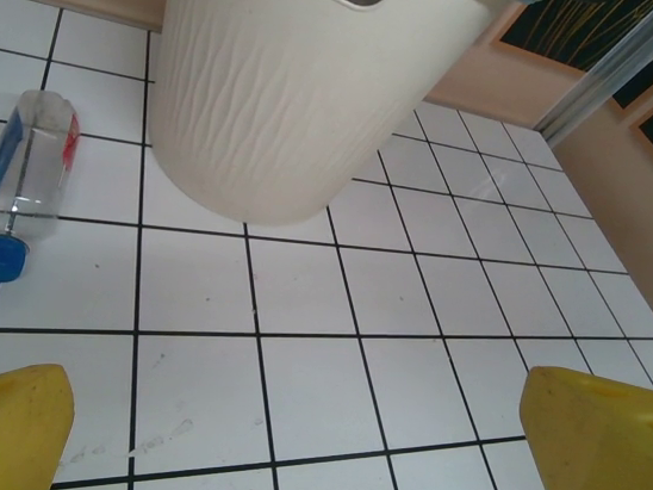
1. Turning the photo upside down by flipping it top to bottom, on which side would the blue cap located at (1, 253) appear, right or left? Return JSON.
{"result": "left"}
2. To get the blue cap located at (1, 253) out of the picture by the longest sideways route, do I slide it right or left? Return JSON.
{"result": "right"}
